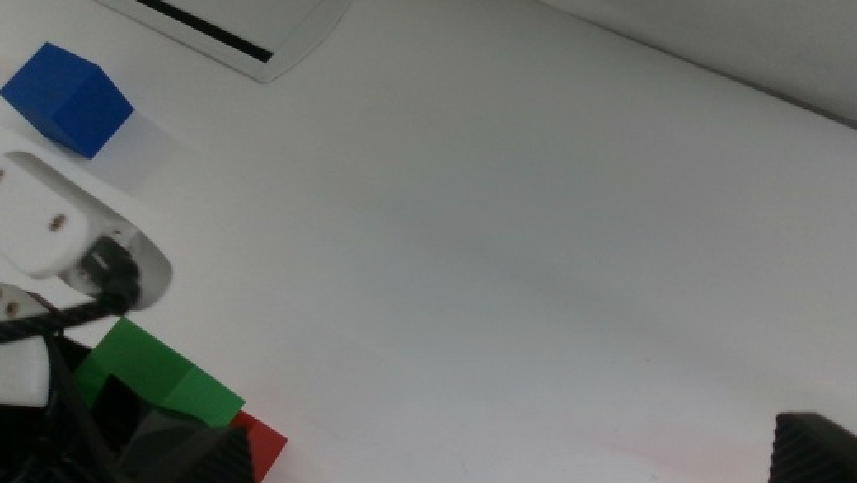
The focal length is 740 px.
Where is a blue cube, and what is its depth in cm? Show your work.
Location: (61, 91)
Edge pixels: (40, 130), (99, 67)
Size in pixels = sqrt((99 - 40)^2 + (130 - 67)^2) = 86 px
Real size ≈ 6.0 cm
Depth = focal length * real size / size in pixels = 740 * 6.0 / 86 = 51.6 cm
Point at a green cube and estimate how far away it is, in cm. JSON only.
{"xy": [131, 355], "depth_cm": 31.6}
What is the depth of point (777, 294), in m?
0.46
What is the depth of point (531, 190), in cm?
50.2
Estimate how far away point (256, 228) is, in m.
0.50
